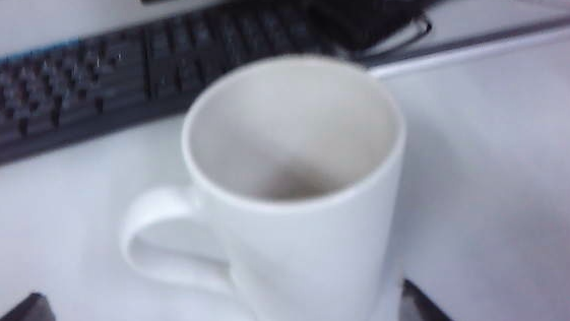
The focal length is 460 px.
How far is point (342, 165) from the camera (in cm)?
22.0
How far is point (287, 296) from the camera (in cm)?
18.9
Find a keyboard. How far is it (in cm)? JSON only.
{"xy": [5, 110], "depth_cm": 37.3}
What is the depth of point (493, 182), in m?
0.292
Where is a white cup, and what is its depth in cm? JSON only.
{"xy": [294, 140], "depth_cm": 22.3}
